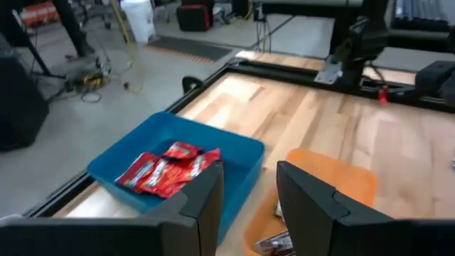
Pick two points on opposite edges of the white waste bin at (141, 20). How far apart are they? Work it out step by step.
Physical span ≈ 41.2 cm
Opposite edges: (129, 23), (153, 15)
Span in the image = √((153 - 129)² + (23 - 15)²) = 25 px
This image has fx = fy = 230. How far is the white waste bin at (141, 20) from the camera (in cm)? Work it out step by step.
Distance = focal length × physical span / span in the image = 230 × 41.2 / 25 = 379.0 cm
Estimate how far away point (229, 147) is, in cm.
43.5
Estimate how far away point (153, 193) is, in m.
0.395
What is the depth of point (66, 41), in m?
3.988
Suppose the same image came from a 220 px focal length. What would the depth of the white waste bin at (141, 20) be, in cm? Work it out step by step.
Distance = focal length × physical span / span in the image = 220 × 41.2 / 25 = 362.6 cm
